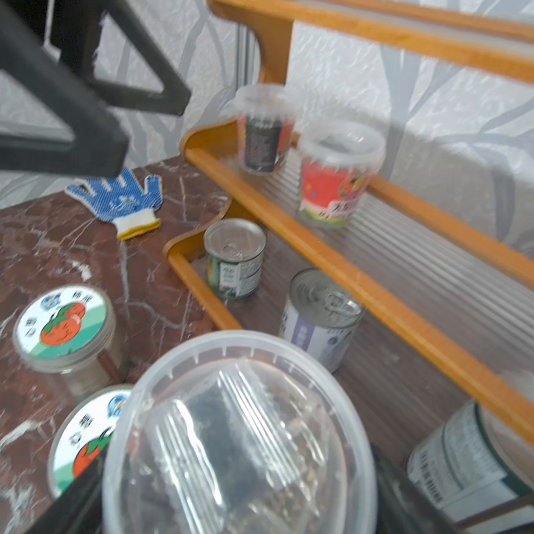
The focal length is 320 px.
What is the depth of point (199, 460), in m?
0.086
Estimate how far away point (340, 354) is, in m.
0.322
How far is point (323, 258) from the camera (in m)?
0.250
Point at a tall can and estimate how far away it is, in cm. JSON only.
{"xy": [320, 319], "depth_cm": 29.0}
